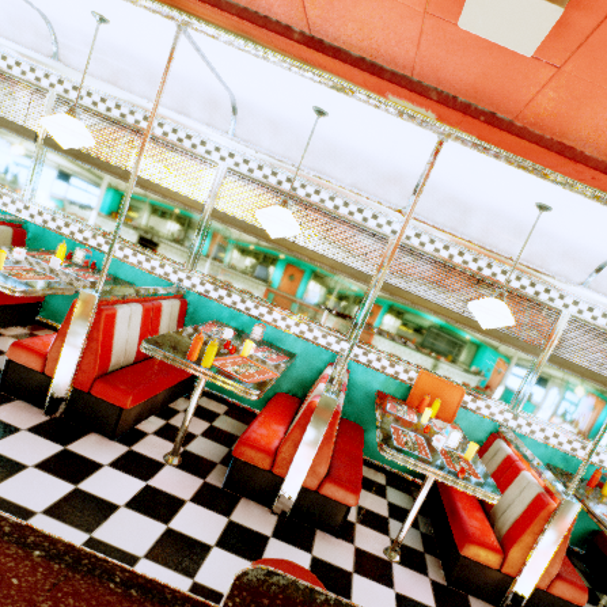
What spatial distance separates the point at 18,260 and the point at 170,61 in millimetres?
2317

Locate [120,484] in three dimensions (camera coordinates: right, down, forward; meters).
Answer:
(-1.30, 1.30, 3.09)

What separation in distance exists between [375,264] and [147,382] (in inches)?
103

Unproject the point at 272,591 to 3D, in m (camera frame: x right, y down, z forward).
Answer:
(-0.08, 0.78, 1.11)

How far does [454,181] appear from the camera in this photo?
399 centimetres

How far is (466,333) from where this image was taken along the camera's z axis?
4681 mm

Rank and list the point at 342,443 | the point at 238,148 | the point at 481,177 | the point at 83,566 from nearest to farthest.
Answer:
the point at 83,566 → the point at 481,177 → the point at 342,443 → the point at 238,148

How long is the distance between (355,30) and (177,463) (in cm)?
328

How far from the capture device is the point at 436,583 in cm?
321

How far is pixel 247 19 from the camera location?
9.55 feet

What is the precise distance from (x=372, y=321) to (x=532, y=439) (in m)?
2.25

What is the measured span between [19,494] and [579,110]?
12.6 feet

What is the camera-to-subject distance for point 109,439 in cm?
359

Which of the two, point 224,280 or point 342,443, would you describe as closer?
point 342,443

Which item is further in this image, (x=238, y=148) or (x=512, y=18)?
(x=238, y=148)

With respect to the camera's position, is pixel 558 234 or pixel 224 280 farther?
pixel 224 280

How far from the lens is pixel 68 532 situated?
98.7 inches

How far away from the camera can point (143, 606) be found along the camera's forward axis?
0.94 metres

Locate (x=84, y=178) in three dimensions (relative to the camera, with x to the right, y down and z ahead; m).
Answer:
(-2.41, -1.35, 5.25)

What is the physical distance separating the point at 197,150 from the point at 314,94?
1.94 m

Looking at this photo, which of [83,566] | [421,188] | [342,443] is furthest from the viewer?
[342,443]

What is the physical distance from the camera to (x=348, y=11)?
7.94 ft

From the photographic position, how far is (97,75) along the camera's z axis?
16.4ft
